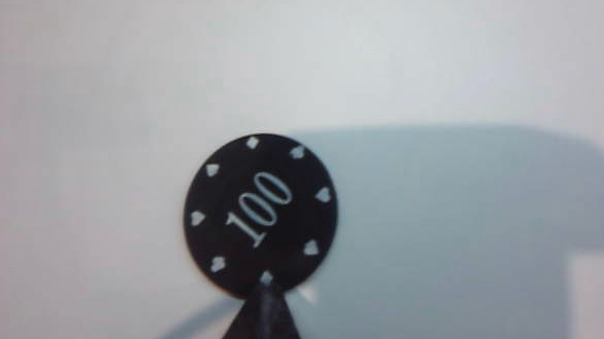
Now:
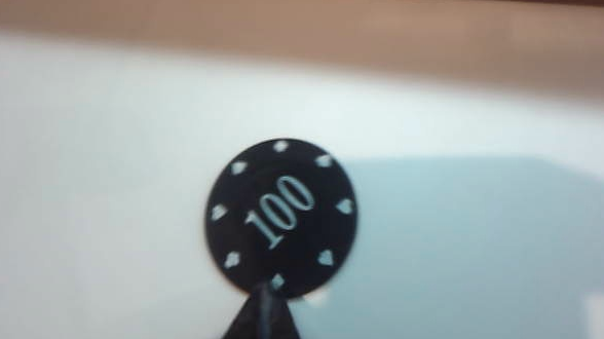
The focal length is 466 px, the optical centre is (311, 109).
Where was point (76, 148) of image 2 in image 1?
out of view
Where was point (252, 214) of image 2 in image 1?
moved
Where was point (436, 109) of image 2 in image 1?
out of view
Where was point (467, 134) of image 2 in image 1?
out of view
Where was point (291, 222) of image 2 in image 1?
moved
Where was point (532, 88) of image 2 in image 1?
out of view
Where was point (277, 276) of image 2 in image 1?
moved
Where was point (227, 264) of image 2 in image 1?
moved
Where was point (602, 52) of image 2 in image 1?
out of view
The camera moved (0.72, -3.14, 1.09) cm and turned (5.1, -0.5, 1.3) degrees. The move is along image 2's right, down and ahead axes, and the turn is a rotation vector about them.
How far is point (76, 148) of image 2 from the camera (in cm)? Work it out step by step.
In image 1: out of view, so can't triangulate
Estimated depth ≈ 14.0 cm
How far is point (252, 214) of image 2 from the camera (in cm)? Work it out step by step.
In image 1: it moved, so can't triangulate
Estimated depth ≈ 11.4 cm
